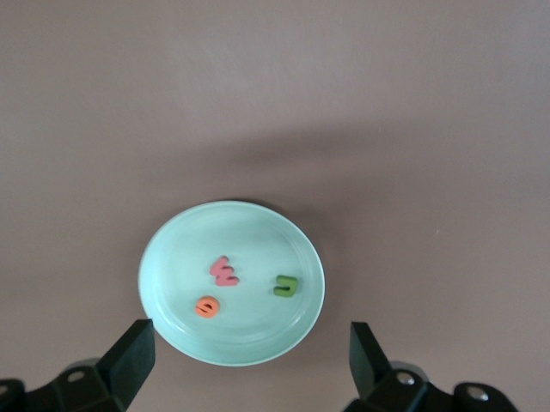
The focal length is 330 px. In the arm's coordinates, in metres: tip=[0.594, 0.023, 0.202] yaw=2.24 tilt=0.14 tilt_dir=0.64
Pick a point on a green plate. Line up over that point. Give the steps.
Green plate: pixel (258, 336)
Spot straight below the gripper: (265, 218)
Gap right in the picture ≈ -0.012 m
Gap up in the picture ≈ -0.147 m
Picture right, in the arm's axes = (cos(yaw), sin(yaw)) = (cos(2.24), sin(2.24)) = (-0.620, 0.784)
Picture up, in the arm's axes = (-sin(yaw), cos(yaw)) = (-0.784, -0.620)
Move = gap right × picture right + gap up × picture up = -0.012 × (-0.620, 0.784) + (-0.147) × (-0.784, -0.620) = (0.123, 0.082) m
Target = tip + move = (0.594, 0.023) + (0.123, 0.082) = (0.717, 0.105) m
Length of the move = √(0.123² + 0.082²) = 0.148 m
Lined up before the move (within 0.02 m)? 0.148 ≥ 0.02, so no
